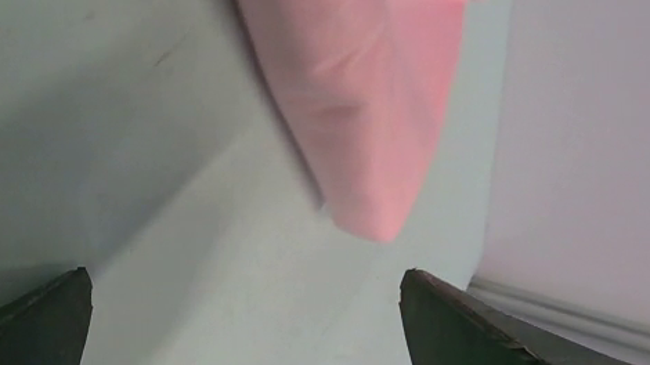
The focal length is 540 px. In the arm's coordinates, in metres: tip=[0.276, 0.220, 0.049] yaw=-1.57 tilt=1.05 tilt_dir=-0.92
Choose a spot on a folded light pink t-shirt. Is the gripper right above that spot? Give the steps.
Folded light pink t-shirt: at (367, 38)
Where the gripper would land: (136, 247)
Gap right in the image ≈ 0.059 m
Gap up in the image ≈ 0.063 m
Image right, in the arm's axes = (cos(yaw), sin(yaw)) = (cos(-1.57), sin(-1.57)) = (0.001, -1.000)
Image up, in the arm's axes = (-sin(yaw), cos(yaw)) = (1.000, 0.001)
Move = gap right · image right + gap up · image up = 0.059 · (0.001, -1.000) + 0.063 · (1.000, 0.001) = (0.063, -0.059) m
New position = tip + move = (0.276, 0.220) + (0.063, -0.059) = (0.339, 0.161) m
Length of the move = √(0.063² + (-0.059)²) = 0.086 m
Lined up (within 0.02 m)? 0.086 ≥ 0.02, so no
